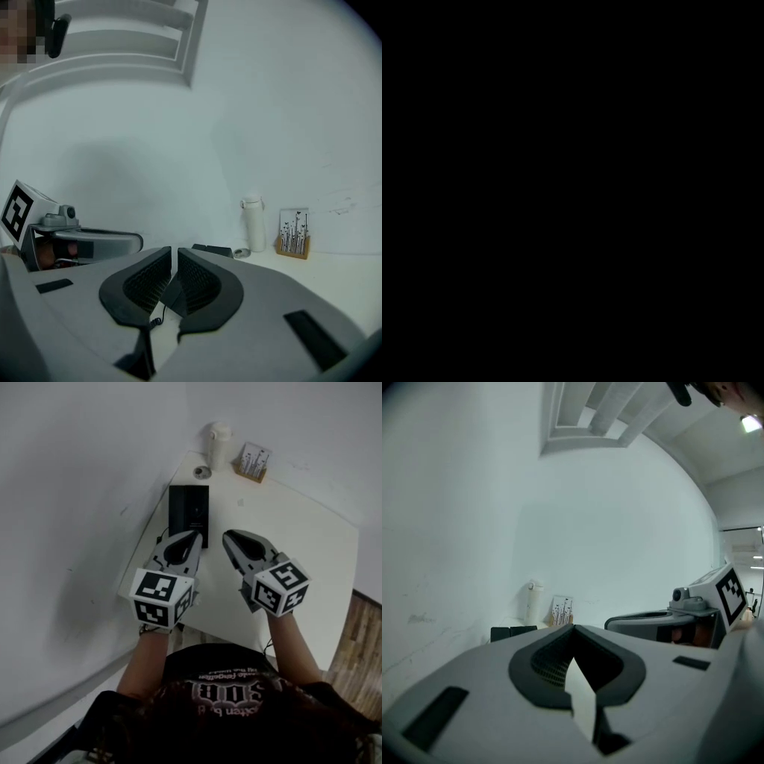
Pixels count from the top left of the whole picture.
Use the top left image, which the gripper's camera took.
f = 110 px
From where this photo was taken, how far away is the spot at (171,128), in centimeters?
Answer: 41.0
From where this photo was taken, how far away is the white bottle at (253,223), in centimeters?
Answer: 35.3
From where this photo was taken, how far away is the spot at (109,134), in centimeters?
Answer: 28.8
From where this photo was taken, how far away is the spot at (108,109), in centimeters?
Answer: 29.0
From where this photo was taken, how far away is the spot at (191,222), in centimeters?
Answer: 39.5
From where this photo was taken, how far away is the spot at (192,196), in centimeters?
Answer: 41.1
